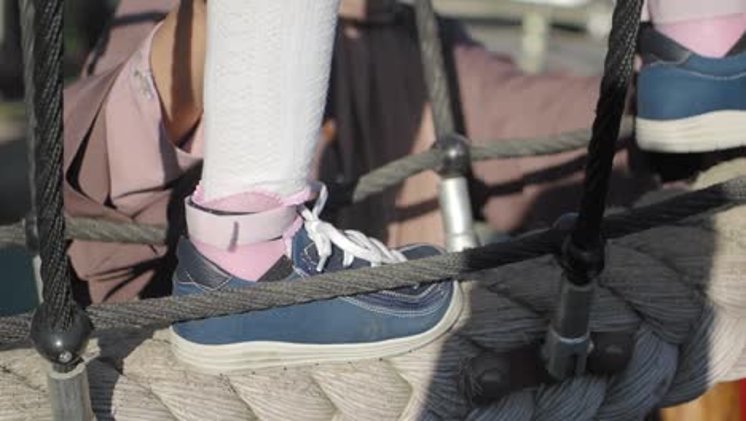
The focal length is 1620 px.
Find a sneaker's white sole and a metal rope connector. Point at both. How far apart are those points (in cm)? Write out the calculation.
Sneaker's white sole: pixel (302, 353), depth ≈ 108.5 cm
Metal rope connector: pixel (573, 305), depth ≈ 104.5 cm
Offset across the image ≈ 17.9 cm
Depth offset = 108.5 − 104.5 = 4.0 cm
Total distance = √(offset across the image² + depth offset²) = √(17.9² + 4.0²) = 18.3 cm
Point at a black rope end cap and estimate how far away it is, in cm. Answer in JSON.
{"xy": [61, 342], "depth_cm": 96.4}
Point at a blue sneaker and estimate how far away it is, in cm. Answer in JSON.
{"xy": [311, 319], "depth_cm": 108.8}
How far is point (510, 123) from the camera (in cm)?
168.2
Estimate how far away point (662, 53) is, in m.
1.345
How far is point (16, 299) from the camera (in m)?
1.608
